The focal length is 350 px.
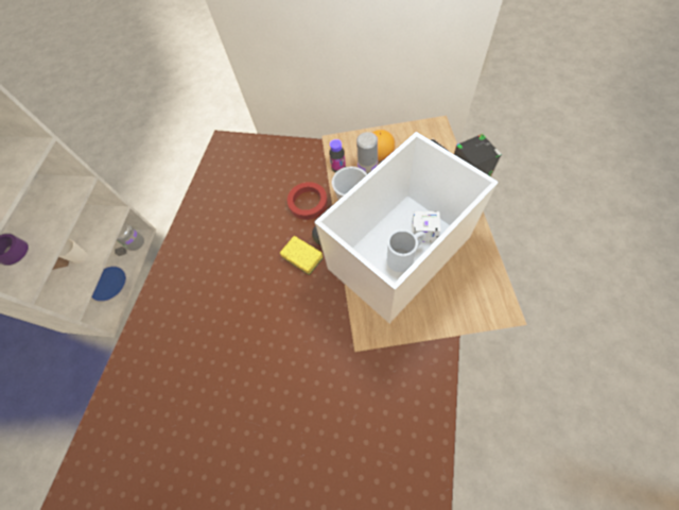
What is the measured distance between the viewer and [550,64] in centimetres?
198.2

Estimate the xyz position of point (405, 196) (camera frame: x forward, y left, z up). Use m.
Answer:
(0.931, -0.176, 0.156)

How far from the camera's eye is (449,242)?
70.8 centimetres

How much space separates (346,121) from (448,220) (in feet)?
2.10

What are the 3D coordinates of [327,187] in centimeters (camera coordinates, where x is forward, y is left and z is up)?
(98.1, 3.4, 18.8)

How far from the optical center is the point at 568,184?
1624mm

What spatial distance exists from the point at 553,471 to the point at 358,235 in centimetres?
103.7

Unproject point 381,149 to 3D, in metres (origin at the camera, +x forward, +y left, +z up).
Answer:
(0.947, -0.113, 0.284)

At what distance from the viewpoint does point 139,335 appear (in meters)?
0.83

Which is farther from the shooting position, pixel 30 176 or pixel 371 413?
pixel 30 176

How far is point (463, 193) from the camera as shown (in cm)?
76.8

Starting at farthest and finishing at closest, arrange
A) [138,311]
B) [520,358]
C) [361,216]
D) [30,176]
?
[520,358] > [30,176] > [138,311] > [361,216]

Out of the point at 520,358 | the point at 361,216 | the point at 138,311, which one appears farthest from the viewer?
the point at 520,358

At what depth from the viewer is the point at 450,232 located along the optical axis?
2.117 feet

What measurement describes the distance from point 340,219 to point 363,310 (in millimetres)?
227

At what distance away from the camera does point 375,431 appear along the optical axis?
703mm

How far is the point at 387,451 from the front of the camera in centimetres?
68.7

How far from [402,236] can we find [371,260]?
102 mm

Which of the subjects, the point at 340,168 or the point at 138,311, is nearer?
the point at 138,311

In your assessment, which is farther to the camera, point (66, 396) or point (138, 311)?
point (66, 396)

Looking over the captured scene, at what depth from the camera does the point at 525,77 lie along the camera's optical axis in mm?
1954

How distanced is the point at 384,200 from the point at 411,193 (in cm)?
11.6

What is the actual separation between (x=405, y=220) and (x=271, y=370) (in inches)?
19.26
